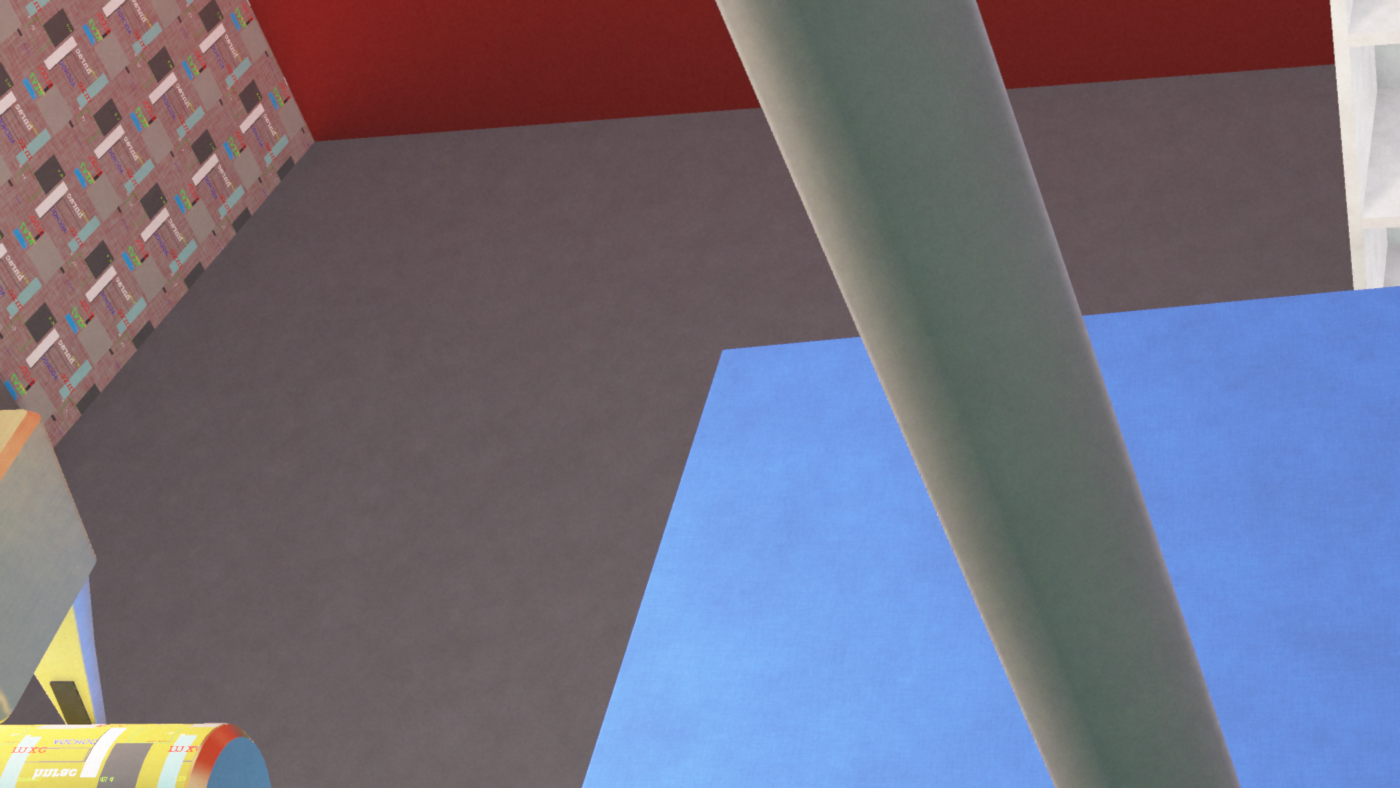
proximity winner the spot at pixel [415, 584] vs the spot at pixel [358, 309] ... The spot at pixel [415, 584].
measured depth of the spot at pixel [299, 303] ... 3.11 m.
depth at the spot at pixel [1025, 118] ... 2.92 m.
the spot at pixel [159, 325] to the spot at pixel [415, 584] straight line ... 1.02 m.
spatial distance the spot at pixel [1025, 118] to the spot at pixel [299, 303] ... 1.26 m.
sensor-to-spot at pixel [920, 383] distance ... 0.43 m.
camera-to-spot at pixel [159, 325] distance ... 3.19 m.
